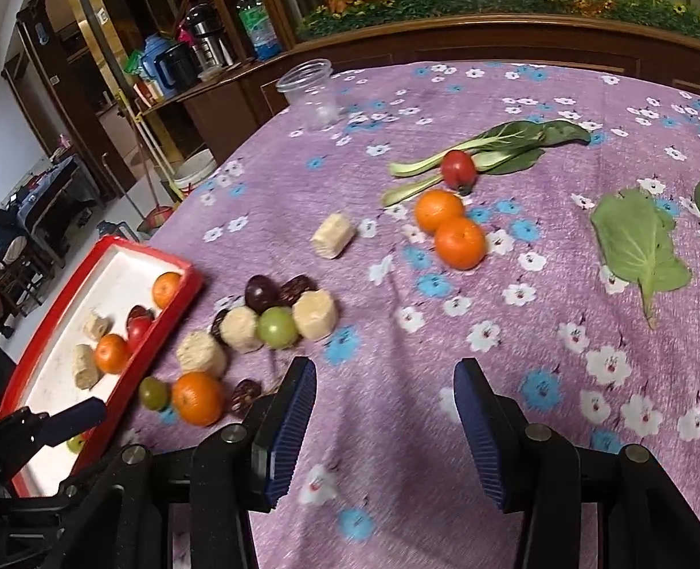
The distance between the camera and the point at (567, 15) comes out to 693 mm.
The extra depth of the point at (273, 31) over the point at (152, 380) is 904 mm.
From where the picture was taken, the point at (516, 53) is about 850 mm away.
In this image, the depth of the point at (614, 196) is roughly 218 mm.
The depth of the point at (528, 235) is 225 mm.
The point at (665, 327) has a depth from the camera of 145 mm.
